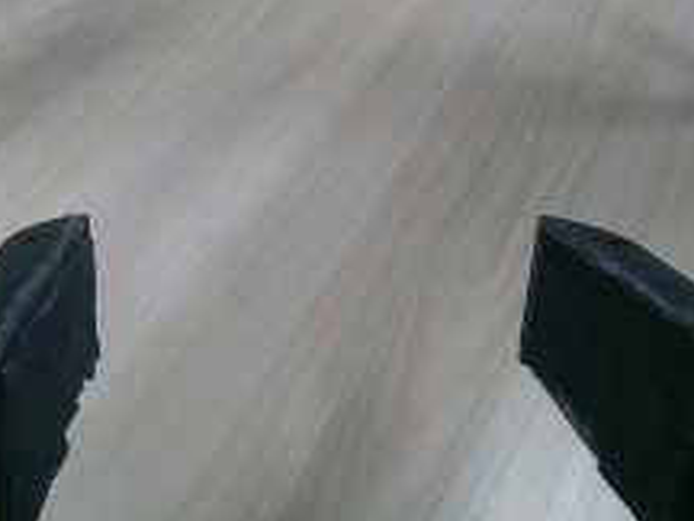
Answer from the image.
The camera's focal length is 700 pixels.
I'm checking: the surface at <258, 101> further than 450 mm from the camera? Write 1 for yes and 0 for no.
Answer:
0
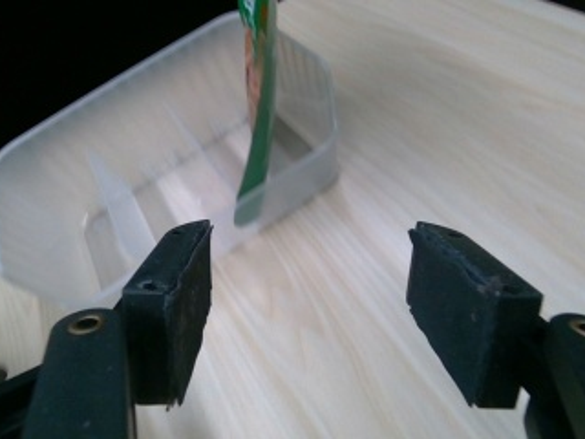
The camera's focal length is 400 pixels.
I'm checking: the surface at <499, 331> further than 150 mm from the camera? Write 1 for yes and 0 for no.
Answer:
0
